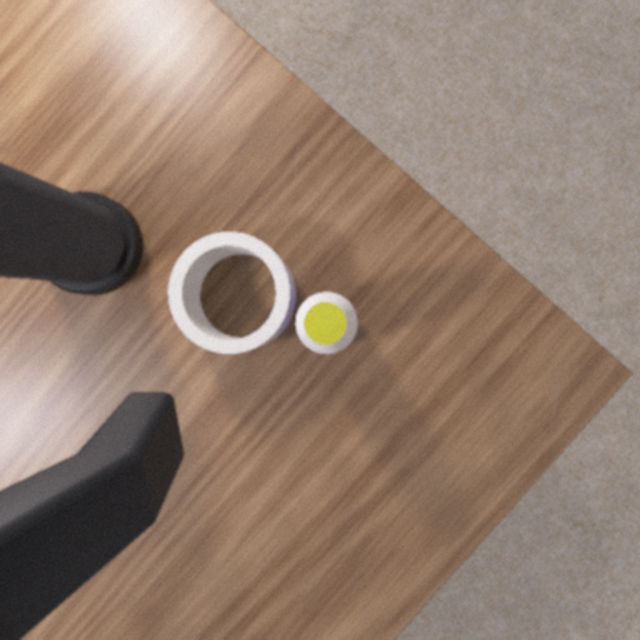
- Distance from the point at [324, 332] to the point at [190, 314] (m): 0.128
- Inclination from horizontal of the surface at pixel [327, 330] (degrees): 0
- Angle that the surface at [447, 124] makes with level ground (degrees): 0
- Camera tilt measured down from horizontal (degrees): 87
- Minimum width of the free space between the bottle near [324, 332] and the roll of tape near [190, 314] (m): 0.011
